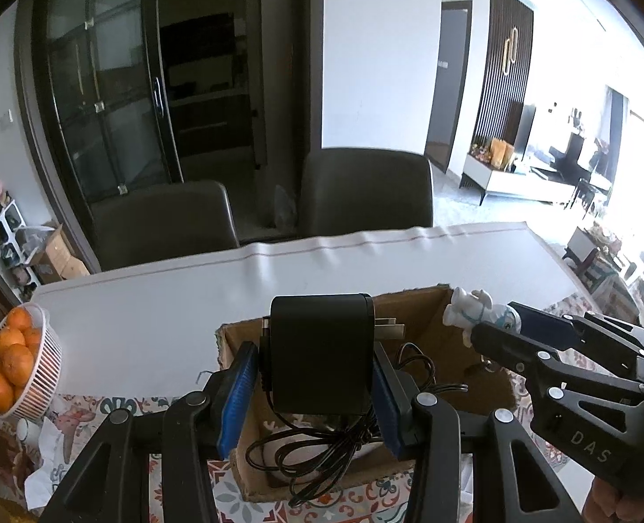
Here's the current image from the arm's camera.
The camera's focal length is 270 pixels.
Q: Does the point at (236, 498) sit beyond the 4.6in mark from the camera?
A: Yes
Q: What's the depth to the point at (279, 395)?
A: About 9.9cm
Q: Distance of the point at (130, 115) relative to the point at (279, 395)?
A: About 145.9cm
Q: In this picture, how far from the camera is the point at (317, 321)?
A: About 10.0cm
